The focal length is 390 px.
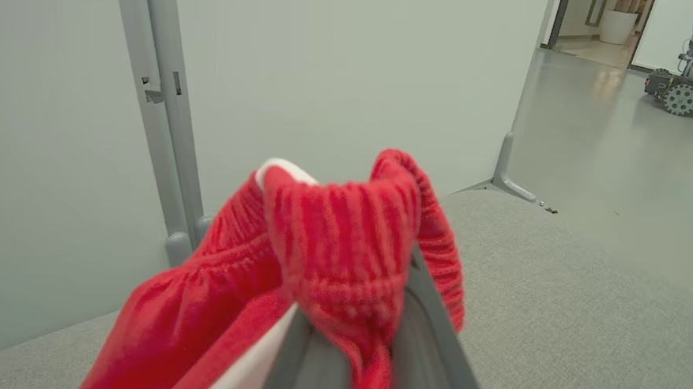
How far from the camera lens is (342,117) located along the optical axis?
755 millimetres

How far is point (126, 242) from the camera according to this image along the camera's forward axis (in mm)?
600

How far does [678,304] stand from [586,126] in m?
2.013

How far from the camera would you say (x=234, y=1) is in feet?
1.793

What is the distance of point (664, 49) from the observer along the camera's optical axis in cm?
291.3

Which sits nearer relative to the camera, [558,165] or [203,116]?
[203,116]

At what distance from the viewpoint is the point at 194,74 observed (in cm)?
56.3

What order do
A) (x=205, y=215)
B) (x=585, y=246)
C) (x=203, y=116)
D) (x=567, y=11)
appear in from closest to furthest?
(x=585, y=246), (x=203, y=116), (x=205, y=215), (x=567, y=11)

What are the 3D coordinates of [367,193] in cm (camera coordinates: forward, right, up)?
(7.6, 0.4, 0.0)

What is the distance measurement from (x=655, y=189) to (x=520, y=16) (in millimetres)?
1116

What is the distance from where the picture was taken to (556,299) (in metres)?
0.384

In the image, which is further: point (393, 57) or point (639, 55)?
point (639, 55)

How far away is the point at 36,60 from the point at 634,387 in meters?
0.682

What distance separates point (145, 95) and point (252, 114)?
0.166 meters

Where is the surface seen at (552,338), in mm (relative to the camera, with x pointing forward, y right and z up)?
(339, 185, -129)

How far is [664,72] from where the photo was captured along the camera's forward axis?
7.929ft

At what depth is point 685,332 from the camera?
362 mm

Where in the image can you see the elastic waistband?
[343, 233]
